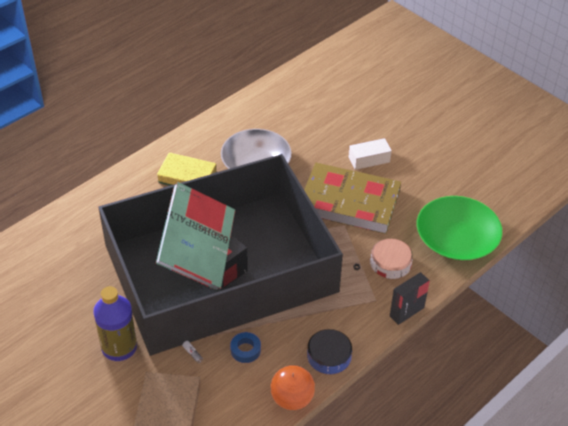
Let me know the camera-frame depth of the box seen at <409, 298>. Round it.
About 1.9 metres.
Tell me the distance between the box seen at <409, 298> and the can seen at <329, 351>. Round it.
About 0.2 metres.
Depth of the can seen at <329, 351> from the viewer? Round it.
About 1.9 metres.
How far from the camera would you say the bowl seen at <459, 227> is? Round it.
About 2.1 metres.
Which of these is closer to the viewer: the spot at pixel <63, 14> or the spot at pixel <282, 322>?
The spot at pixel <282, 322>.
